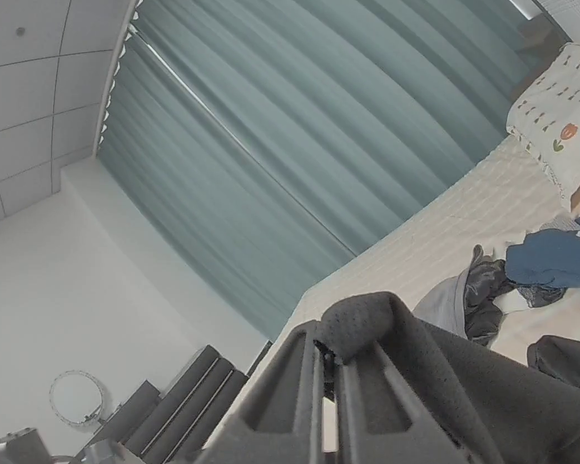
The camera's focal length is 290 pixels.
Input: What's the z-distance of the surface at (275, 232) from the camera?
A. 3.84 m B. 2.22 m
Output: B
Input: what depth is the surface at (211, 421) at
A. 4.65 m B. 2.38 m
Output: B
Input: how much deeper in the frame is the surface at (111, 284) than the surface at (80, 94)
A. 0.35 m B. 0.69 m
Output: B
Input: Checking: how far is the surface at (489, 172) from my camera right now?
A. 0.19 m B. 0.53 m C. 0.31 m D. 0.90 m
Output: D
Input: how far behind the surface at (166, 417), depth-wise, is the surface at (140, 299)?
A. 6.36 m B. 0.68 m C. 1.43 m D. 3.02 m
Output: B
